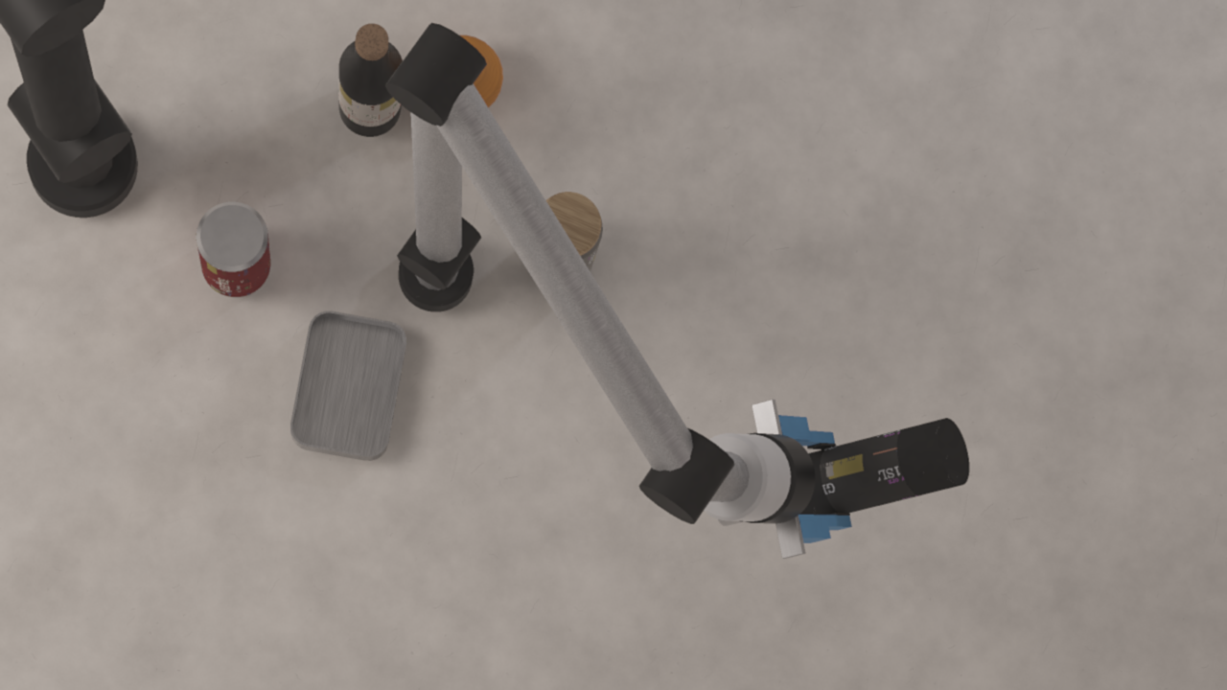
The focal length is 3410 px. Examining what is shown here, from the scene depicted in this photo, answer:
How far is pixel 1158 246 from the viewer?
131.12 inches

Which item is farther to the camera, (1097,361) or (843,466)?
(1097,361)

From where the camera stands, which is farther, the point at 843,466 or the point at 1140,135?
the point at 1140,135

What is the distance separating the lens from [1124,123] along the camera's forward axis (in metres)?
3.35

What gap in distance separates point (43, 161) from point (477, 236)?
430mm

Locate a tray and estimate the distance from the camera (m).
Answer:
[348,385], 3.238 m

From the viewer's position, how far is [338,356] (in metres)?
3.24

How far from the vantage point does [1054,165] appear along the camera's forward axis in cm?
333.8

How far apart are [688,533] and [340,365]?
14.45 inches

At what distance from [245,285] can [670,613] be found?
506 millimetres

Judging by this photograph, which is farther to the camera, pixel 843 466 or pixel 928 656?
pixel 928 656

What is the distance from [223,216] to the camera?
10.299 feet

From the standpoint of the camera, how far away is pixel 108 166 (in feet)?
10.55

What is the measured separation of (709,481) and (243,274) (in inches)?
24.30

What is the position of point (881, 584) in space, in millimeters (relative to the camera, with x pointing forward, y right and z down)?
(3244, 255, 227)

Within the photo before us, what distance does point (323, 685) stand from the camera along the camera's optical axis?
318.4 centimetres

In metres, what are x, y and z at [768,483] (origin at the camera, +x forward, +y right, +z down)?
(2.804, 0.127, 0.114)

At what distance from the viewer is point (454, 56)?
2.60 meters
